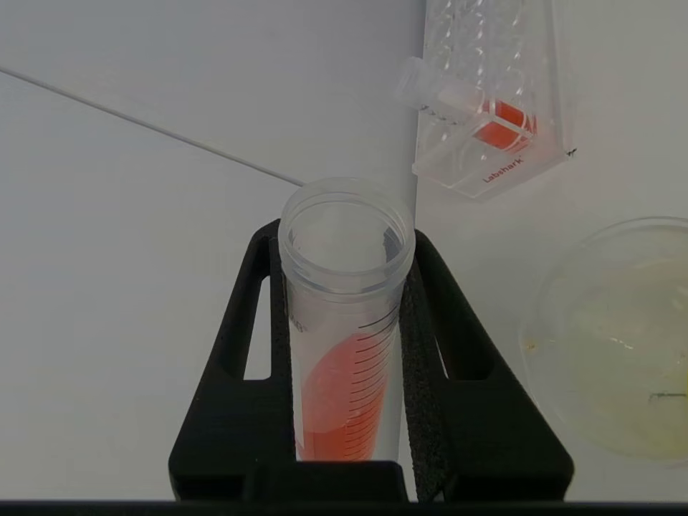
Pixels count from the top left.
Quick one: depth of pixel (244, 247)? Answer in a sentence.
The distance between the lens and pixel (244, 247) is 40.1 centimetres.
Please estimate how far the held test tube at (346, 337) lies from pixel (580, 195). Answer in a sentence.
Going straight from the held test tube at (346, 337) to pixel (580, 195) covers 27.6 centimetres.
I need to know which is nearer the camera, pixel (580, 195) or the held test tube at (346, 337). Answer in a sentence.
Comparing how far pixel (580, 195) and the held test tube at (346, 337) are from the camera, the nearer is the held test tube at (346, 337).
